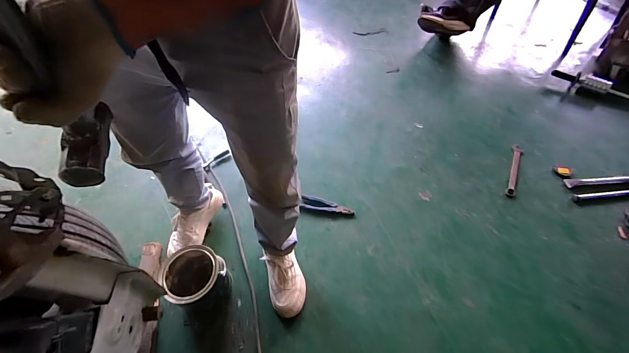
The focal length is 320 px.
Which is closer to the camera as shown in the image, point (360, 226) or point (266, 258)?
point (266, 258)

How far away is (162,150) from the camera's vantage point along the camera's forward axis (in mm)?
698

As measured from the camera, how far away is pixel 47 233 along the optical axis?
32.9cm

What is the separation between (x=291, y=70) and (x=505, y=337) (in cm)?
88.6

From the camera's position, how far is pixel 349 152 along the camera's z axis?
1.297 m

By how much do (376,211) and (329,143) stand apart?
14.97 inches

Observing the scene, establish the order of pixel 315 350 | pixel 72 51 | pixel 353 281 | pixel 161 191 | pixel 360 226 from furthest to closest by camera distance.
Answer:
pixel 161 191 > pixel 360 226 > pixel 353 281 > pixel 315 350 > pixel 72 51

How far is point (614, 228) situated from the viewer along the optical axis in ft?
3.293

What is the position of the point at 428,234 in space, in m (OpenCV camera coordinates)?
(0.377, 0.194, 1.063)

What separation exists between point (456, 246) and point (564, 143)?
66.9 cm

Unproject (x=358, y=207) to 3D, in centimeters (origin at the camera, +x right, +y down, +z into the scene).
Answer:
(15.6, 11.0, 112.6)

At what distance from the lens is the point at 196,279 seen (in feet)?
3.301

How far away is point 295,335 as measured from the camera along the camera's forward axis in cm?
89.3

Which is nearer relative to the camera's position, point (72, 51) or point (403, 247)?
point (72, 51)

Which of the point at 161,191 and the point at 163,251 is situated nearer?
the point at 163,251

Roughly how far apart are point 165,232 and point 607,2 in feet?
8.100

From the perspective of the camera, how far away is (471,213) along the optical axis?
1101 millimetres

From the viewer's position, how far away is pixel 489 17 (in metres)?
1.755

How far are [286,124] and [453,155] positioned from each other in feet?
3.028

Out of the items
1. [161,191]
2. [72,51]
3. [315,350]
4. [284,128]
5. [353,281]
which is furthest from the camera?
[161,191]

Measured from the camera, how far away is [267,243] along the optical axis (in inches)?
34.46

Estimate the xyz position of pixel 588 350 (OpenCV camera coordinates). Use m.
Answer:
(0.740, 0.470, 0.863)

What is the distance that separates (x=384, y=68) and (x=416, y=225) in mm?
876
